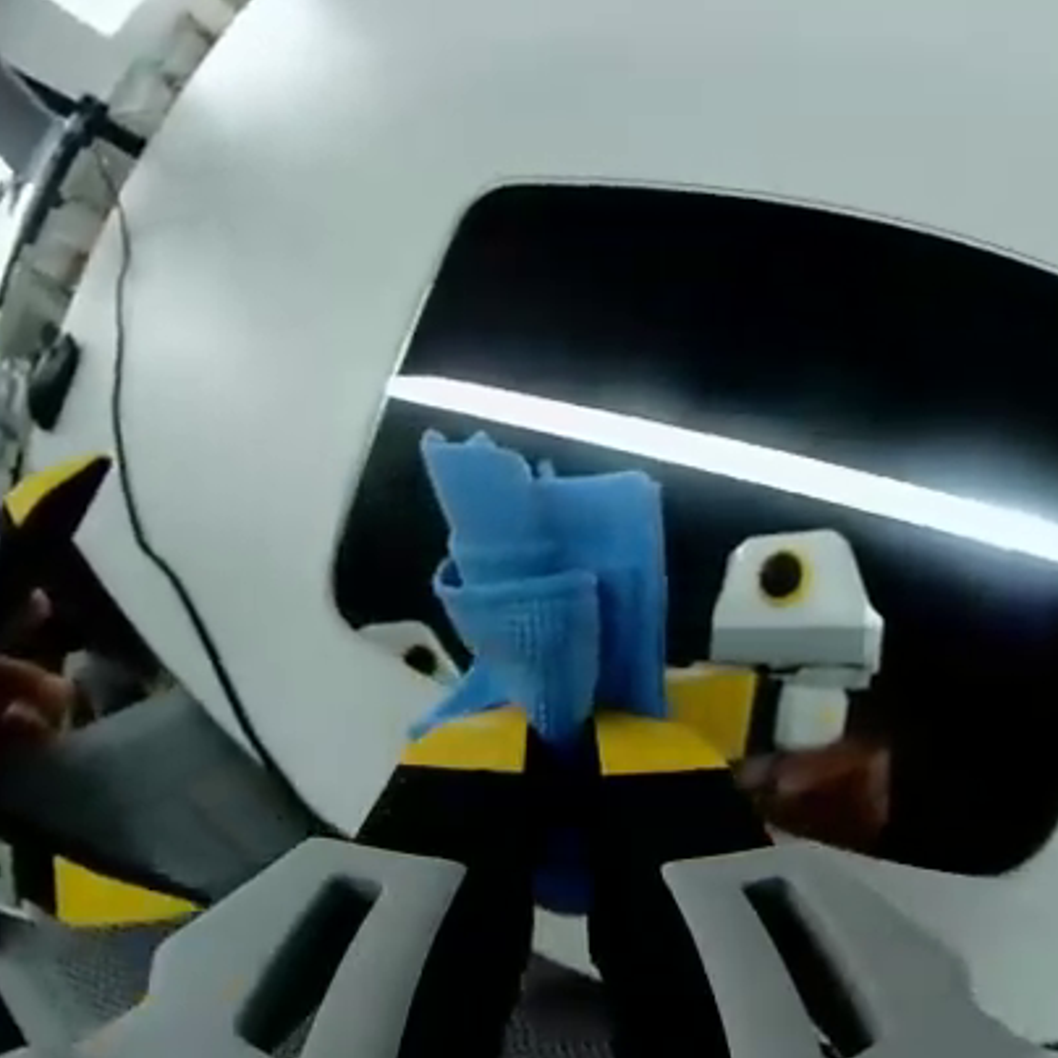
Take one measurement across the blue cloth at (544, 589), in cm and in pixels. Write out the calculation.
Physical span ≈ 4.3 cm
Opposite edges: (437, 587), (664, 593)
Span in the image = √((664 − 437)² + (593 − 587)²) = 227 px
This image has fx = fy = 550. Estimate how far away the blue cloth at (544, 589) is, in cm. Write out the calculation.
Depth = focal length × physical span ÷ span in the image = 550 × 4.3 ÷ 227 = 10.4 cm
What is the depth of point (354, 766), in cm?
16.3
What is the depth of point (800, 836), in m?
0.101
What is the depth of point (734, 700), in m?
0.111
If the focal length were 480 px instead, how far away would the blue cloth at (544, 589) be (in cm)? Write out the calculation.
Depth = focal length × physical span ÷ span in the image = 480 × 4.3 ÷ 227 = 9.1 cm
